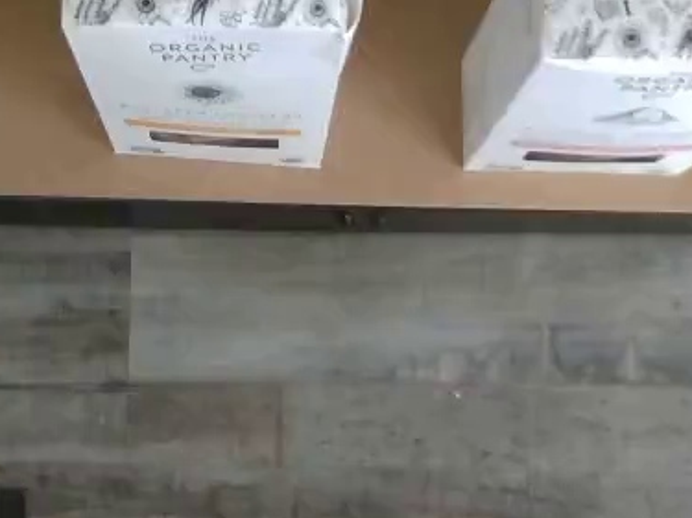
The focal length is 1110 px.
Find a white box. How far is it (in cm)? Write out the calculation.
Position in the image: (211, 4)
Endpoints: (65, 30), (353, 30)
Size in pixels = 353 − 65 = 288 px
Actual size ≈ 12.0 cm
Depth = focal length × actual size / size in pixels = 1110 × 12.0 / 288 = 46.2 cm
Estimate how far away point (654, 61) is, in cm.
45.7
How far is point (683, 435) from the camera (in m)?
0.68
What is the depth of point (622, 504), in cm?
67.8
